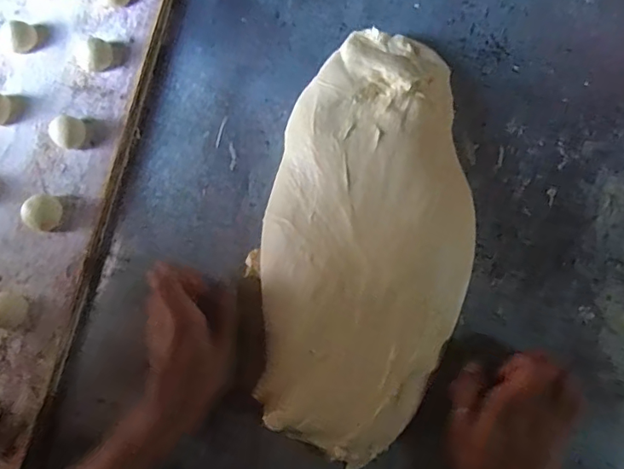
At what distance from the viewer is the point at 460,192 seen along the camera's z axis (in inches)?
17.73

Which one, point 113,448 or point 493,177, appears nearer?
point 113,448

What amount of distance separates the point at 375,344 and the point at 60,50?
428 mm

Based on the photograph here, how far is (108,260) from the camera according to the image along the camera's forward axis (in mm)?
489

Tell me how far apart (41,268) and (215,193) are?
0.579 feet

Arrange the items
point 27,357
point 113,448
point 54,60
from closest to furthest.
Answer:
1. point 113,448
2. point 27,357
3. point 54,60

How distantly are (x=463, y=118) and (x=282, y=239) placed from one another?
214 mm

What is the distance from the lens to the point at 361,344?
0.429 meters

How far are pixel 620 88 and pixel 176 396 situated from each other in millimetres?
495

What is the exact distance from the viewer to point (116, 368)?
18.96 inches

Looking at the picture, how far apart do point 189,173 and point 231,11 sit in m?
0.181

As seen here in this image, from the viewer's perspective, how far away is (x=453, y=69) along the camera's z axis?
503 millimetres

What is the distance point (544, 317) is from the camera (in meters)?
0.460

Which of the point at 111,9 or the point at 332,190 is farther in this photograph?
the point at 111,9

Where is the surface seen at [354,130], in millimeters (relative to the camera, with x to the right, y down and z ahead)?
(37, -93, 449)

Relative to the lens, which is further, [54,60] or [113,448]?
[54,60]

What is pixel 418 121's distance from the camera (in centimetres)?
44.9

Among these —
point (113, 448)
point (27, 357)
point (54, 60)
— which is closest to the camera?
point (113, 448)

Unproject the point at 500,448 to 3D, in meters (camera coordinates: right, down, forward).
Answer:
(0.146, 0.166, 0.402)

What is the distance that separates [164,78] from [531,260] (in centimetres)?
40.2

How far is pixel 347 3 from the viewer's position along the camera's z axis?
52.7 cm

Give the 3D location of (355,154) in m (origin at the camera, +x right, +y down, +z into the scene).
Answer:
(0.037, -0.070, 0.442)

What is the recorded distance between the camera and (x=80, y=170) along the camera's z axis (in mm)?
488
